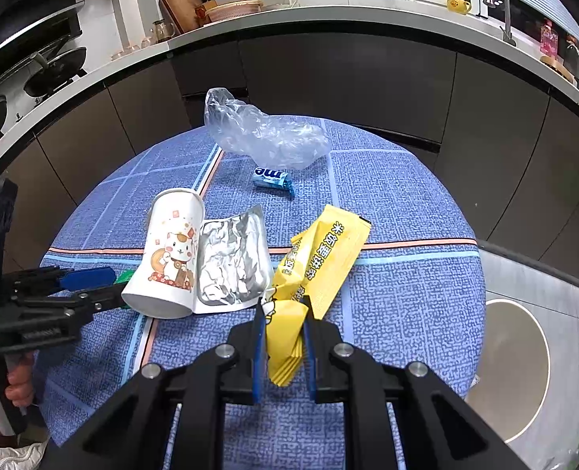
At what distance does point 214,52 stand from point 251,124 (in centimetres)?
74.7

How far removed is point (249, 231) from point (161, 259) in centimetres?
8.1

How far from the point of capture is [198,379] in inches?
2.39

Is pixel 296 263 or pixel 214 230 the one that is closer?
pixel 296 263

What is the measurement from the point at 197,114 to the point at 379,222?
1014 millimetres

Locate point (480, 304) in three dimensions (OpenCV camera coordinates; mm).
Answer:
(152, 53, 143)

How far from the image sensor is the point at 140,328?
6.39 inches

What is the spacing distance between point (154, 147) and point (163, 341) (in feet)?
1.248

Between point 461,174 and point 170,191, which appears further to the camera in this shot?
point 461,174

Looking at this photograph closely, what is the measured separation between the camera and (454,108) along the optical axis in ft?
1.691

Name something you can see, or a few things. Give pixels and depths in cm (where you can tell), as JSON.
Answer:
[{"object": "crumpled clear plastic bag", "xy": [260, 134]}, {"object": "round bin lid", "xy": [518, 371]}, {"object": "small blue candy wrapper", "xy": [272, 179], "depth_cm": 24.5}, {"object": "yellow snack wrapper", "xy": [320, 256], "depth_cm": 14.0}, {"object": "silver foil pouch", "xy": [233, 264], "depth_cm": 18.3}]

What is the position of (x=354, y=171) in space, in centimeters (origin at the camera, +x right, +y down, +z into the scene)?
(7.4, -7.3, 26.7)

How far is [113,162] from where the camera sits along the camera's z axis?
691 mm

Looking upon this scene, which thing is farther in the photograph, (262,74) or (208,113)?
(262,74)

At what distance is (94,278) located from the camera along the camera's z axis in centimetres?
17.3

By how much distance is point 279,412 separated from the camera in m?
0.118

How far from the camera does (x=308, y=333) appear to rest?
0.305ft

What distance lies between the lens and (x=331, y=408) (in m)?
0.116
